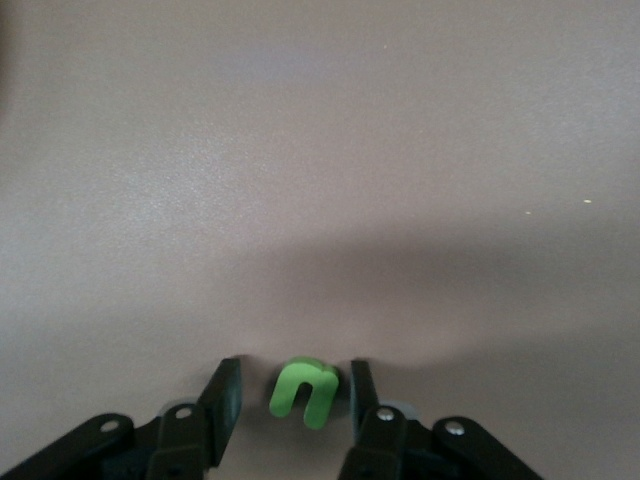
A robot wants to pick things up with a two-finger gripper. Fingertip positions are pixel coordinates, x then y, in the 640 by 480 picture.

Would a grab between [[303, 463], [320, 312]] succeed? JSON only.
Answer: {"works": true}

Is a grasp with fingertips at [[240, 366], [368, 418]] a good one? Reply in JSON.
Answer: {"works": true}

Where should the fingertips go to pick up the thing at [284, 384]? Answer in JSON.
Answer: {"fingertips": [[252, 369], [358, 406]]}

